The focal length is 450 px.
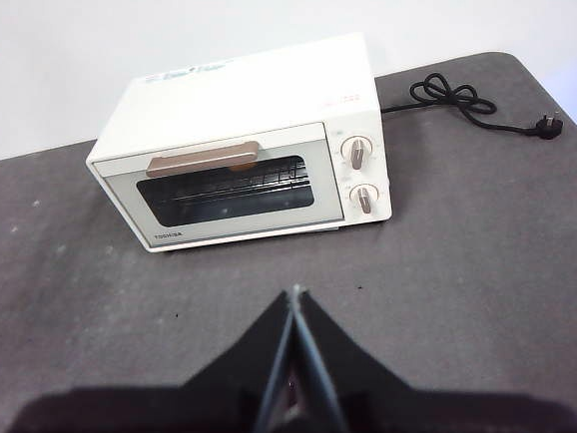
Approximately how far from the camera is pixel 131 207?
60.9 cm

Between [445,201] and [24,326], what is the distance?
2.063 ft

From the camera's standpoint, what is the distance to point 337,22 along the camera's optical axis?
2.812 ft

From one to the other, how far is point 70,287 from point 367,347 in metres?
0.455

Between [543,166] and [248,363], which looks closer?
[248,363]

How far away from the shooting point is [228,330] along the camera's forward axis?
1.873 ft

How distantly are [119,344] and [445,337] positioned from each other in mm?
407

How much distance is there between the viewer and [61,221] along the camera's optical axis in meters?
0.813

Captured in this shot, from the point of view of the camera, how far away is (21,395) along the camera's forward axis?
57.0cm

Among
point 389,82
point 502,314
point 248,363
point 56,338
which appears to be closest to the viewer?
point 248,363

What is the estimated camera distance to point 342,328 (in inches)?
21.13

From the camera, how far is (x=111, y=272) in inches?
27.24

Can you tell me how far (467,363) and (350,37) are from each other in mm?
449

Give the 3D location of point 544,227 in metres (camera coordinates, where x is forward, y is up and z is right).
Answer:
(0.574, -0.015, 0.329)

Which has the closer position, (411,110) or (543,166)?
(543,166)

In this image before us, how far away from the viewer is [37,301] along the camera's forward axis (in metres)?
0.681

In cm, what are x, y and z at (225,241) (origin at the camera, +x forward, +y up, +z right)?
(68.6, -3.9, -9.6)

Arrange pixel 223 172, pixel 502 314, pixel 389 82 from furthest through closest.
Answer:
pixel 389 82 → pixel 223 172 → pixel 502 314

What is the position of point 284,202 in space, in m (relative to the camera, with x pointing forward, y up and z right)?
(0.601, 0.019, -0.006)

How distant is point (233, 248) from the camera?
0.673m

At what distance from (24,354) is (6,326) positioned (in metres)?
0.072

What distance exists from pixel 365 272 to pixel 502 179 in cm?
25.5

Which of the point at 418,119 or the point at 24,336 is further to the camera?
the point at 418,119
